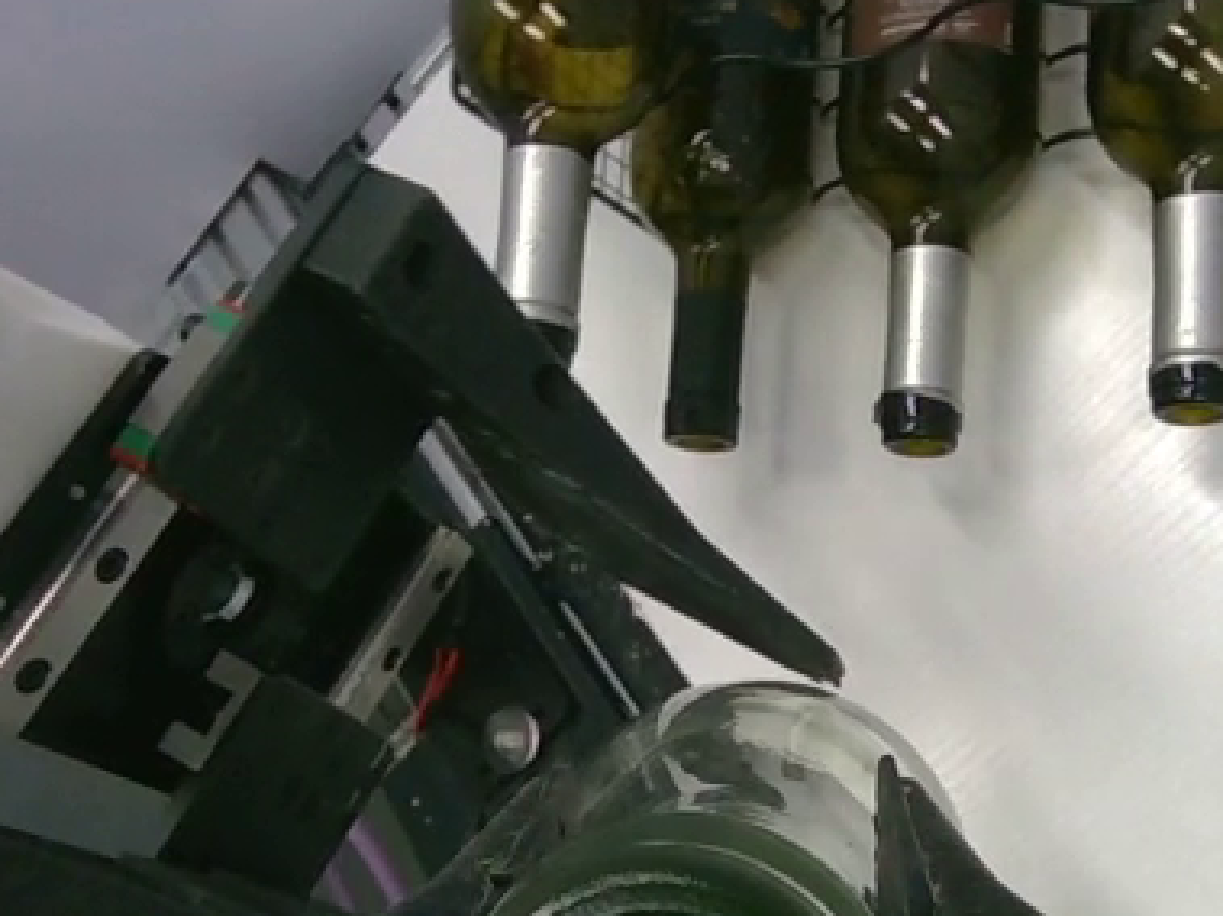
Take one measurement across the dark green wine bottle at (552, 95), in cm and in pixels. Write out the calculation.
True size ≈ 6.0 cm
Edge pixels: (462, 87), (645, 105)
Size in the image = sqrt((645 - 462)^2 + (105 - 87)^2) = 184 px
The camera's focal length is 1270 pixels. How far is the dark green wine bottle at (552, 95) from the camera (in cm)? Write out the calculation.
Depth = focal length * true size / size in the image = 1270 * 6.0 / 184 = 41.4 cm
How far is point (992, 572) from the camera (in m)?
0.479
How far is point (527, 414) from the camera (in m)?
0.221
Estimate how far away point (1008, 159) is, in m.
0.438
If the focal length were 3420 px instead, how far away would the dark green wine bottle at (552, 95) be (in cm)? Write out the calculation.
Depth = focal length * true size / size in the image = 3420 * 6.0 / 184 = 111.5 cm
